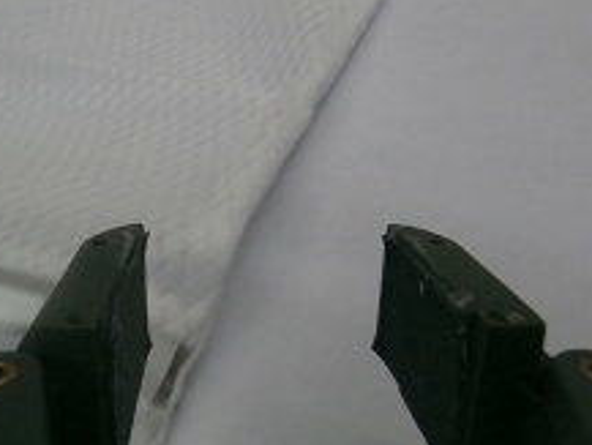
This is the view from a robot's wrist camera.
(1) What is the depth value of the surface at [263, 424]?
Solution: The surface at [263, 424] sits about 13.8 cm away.
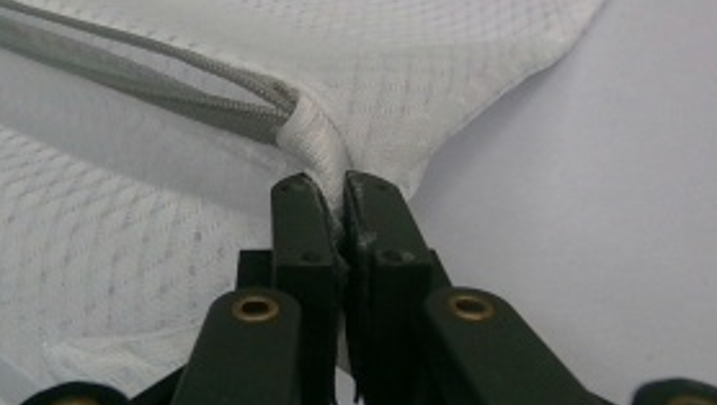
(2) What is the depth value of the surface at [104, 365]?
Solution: The surface at [104, 365] sits about 11.8 cm away.
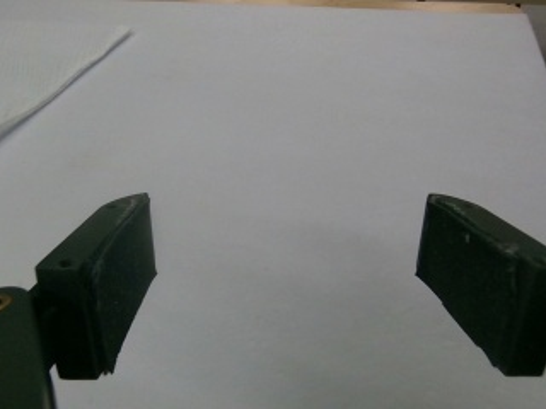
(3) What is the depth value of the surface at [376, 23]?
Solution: The surface at [376, 23] sits about 36.5 cm away.
